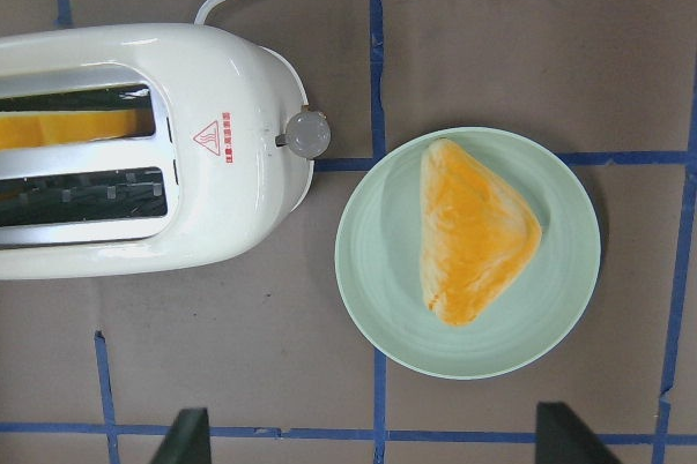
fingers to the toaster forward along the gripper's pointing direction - 12.5 centimetres
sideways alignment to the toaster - left: 11.8 centimetres
